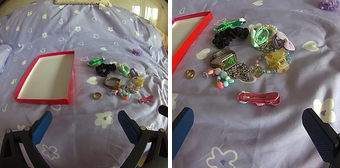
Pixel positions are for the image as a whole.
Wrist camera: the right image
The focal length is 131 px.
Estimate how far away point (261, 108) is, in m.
0.170
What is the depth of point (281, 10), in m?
0.345
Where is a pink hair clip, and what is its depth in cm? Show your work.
Position in the image: (257, 98)
Edge pixels: (237, 99), (280, 99)
Apparent size = 280 − 237 = 43 px
Real size ≈ 6.0 cm
Depth = focal length × real size ÷ apparent size = 131 × 6.0 ÷ 43 = 18.3 cm
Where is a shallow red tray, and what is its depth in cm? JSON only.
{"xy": [187, 48], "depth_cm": 33.5}
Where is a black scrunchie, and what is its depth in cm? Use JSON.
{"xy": [229, 37], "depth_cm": 29.1}
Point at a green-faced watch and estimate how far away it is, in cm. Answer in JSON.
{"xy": [226, 58], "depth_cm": 24.4}
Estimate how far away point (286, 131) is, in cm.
14.1
